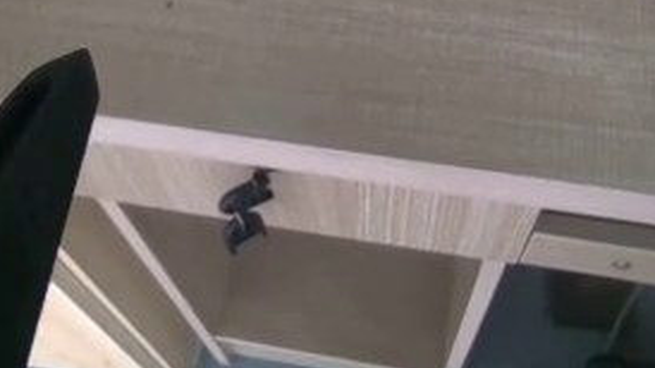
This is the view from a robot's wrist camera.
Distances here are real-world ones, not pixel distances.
Q1. distance from point [486, 92] to point [10, 204]?
A1. 29.4 cm.

Q2. distance from point [115, 92] to point [168, 115]?
A2. 3.0 cm.

Q3. distance from point [87, 37] to point [13, 256]?
A3. 31.0 cm.

Q4. Could you estimate how far point [10, 204] is from the camera?
A4. 9.8 cm.

Q5. Depth ordering question: point [115, 92] in front of point [17, 166] relative to the camera? (yes/no)
A5. No.

